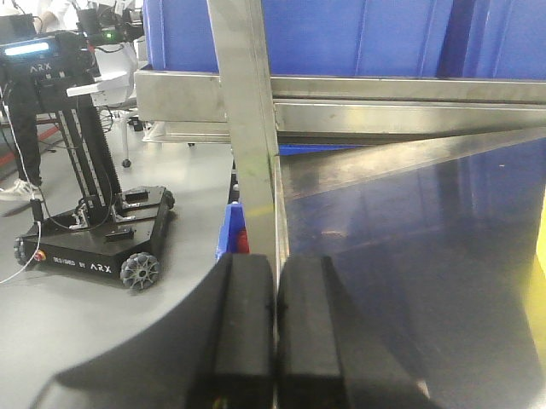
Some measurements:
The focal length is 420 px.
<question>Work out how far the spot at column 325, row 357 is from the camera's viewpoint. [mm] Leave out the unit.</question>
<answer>72</answer>
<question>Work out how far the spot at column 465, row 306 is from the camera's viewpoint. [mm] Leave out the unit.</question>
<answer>293</answer>
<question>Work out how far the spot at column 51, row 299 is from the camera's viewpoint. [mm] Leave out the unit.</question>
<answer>1544</answer>
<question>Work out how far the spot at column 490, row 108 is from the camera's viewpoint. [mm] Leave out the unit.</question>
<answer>588</answer>
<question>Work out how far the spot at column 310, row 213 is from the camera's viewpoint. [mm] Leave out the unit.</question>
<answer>425</answer>
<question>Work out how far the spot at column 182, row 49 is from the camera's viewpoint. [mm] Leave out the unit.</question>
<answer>628</answer>
